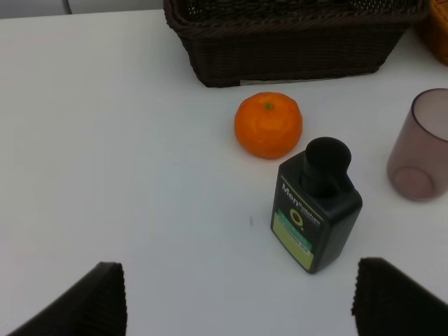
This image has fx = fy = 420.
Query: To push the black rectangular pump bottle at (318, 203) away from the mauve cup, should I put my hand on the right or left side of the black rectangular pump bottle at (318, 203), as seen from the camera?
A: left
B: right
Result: B
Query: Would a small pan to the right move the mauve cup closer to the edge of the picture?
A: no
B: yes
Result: A
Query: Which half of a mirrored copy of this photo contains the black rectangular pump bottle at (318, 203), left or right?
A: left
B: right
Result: A
